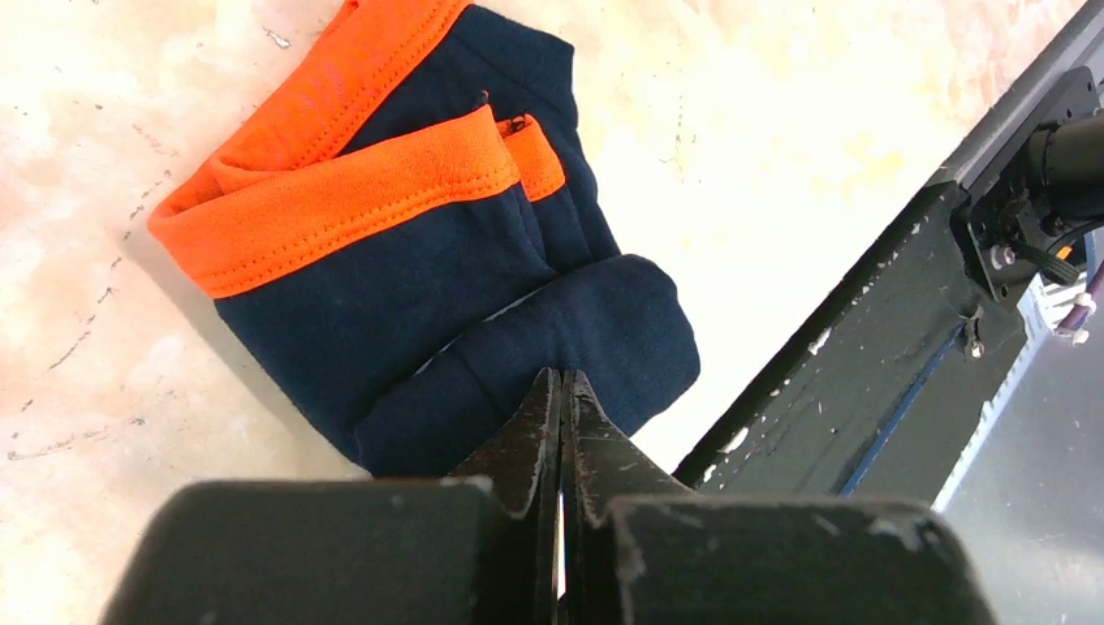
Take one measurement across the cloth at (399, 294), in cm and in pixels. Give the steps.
Actual span ≈ 10.0 cm
Edge pixels: (285, 391), (578, 143)
Apparent span = √((578 - 285)² + (391 - 143)²) = 384 px
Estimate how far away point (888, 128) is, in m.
0.274
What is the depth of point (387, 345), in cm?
13.3
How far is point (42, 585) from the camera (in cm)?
11.7
